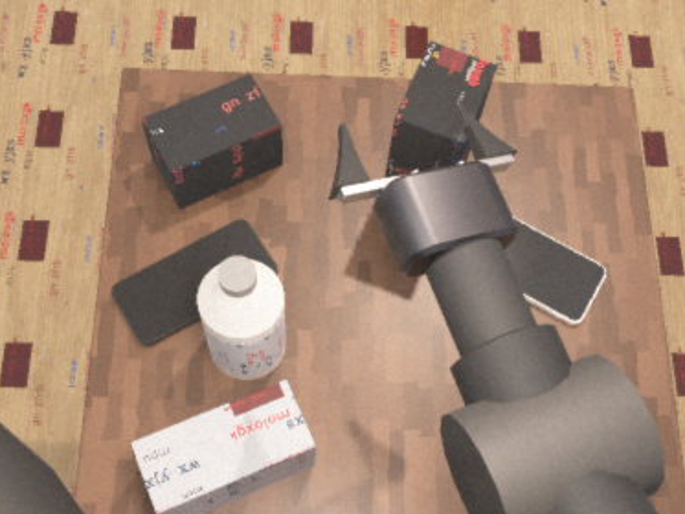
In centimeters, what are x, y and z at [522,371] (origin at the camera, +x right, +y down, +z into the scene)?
(10.4, 6.6, 53.0)

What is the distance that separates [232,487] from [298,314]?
188 mm

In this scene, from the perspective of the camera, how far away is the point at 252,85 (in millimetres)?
894

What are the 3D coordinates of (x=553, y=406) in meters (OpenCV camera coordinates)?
(0.119, 0.085, 0.518)

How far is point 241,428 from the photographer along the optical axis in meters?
0.753

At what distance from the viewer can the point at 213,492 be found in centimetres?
74.0

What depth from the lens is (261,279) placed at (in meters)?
0.743

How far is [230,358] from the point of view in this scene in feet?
2.617

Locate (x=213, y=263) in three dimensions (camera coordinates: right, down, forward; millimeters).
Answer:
(-121, 7, 885)

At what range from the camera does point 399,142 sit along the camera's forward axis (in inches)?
31.68

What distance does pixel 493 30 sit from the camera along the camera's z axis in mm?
2076

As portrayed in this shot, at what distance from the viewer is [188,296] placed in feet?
2.852

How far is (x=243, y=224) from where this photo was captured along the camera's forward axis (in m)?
0.903
